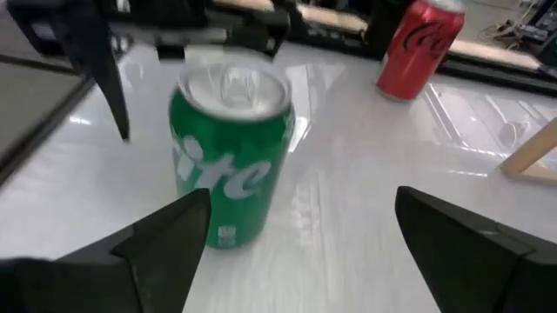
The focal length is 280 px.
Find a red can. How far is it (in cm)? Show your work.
Position in the image: (432, 23)
Endpoints: (396, 31), (441, 59)
Span in pixels = √((441 - 396)² + (59 - 31)²) = 53 px
Actual span ≈ 6.4 cm
Depth = focal length × actual span / span in pixels = 280 × 6.4 / 53 = 33.8 cm
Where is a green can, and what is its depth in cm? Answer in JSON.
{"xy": [231, 112], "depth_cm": 12.3}
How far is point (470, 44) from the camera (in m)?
0.580
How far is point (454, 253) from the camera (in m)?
0.077
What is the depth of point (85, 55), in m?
0.171
